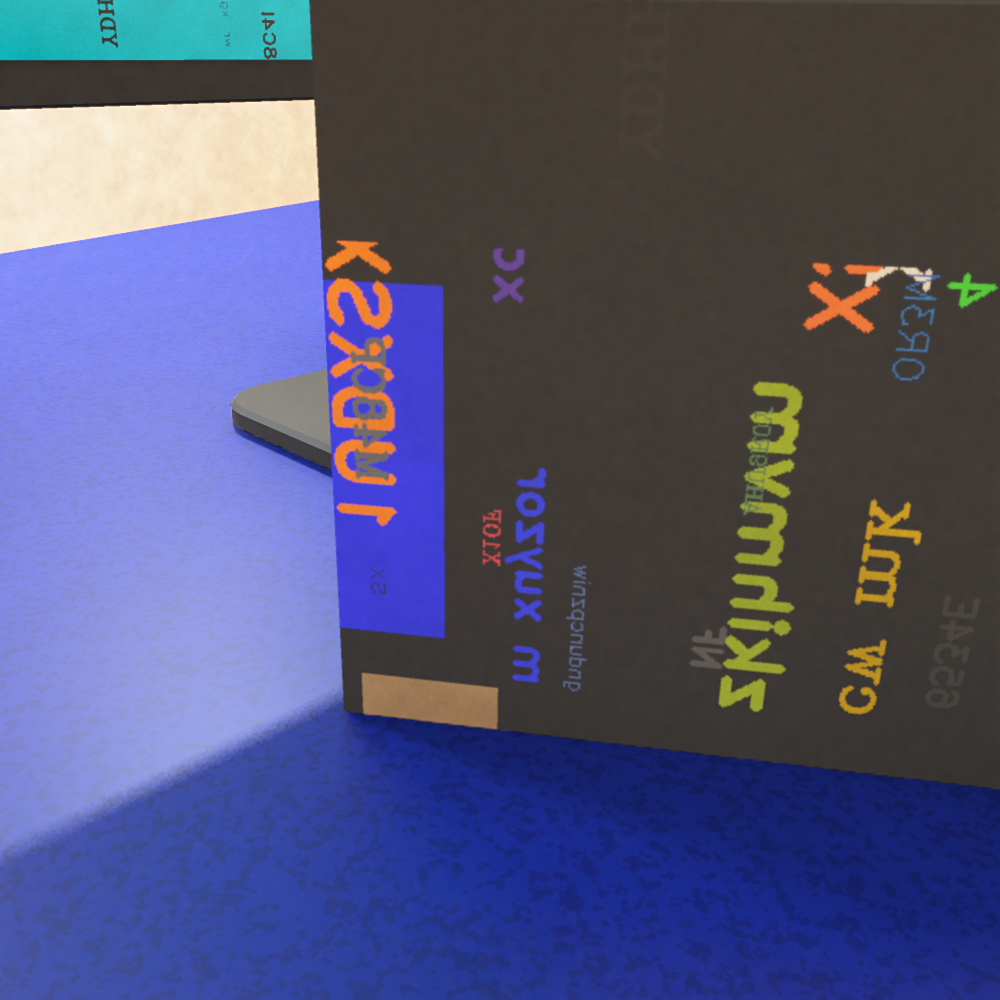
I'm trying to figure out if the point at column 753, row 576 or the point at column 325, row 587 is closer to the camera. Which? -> point at column 753, row 576
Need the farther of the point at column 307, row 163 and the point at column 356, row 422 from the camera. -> point at column 307, row 163
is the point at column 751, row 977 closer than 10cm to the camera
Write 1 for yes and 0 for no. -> 0
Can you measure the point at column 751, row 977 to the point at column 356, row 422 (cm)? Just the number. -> 12.9
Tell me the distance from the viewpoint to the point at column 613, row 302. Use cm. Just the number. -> 20.9
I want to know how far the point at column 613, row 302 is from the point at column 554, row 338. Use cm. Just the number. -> 1.4
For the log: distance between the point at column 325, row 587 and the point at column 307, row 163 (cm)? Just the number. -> 333.0
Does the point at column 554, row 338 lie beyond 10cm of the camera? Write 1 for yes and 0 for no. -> 1
